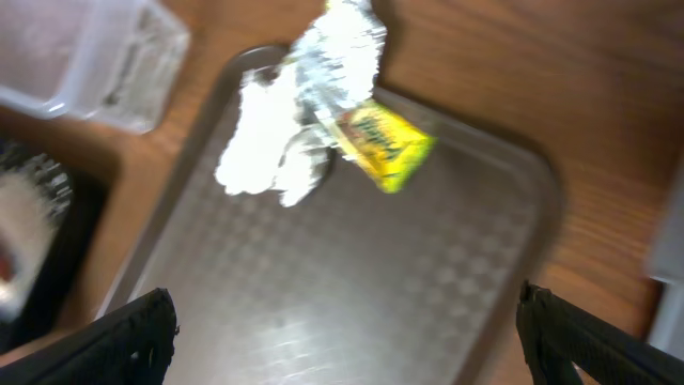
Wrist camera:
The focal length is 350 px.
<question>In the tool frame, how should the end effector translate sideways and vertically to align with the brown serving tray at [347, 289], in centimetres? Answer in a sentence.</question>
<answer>The alignment correction needed for the brown serving tray at [347, 289] in the gripper frame is 0.6 cm to the right and 11.5 cm down.</answer>
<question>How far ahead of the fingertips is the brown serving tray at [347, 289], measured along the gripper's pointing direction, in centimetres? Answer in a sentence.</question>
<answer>The forward offset of the brown serving tray at [347, 289] from the gripper's fingertips along the approach axis is 14.7 cm.</answer>
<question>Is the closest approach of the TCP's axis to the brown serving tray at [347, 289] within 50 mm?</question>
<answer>no</answer>
